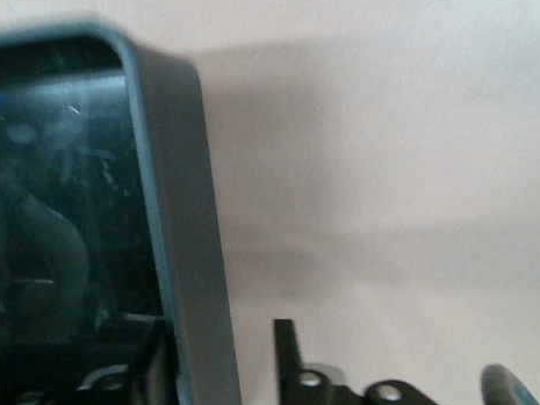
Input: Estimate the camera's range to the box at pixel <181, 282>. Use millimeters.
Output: It's about 139 millimeters away.
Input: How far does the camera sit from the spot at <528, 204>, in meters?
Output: 0.223 meters, roughly.
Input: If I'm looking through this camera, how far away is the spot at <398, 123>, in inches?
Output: Its depth is about 8.6 inches.
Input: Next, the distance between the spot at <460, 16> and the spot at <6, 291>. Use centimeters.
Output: Straight line: 27.8 centimeters.
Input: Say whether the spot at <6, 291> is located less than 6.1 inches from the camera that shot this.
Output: Nope.
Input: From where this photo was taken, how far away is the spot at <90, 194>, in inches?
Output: Estimated at 9.1 inches.
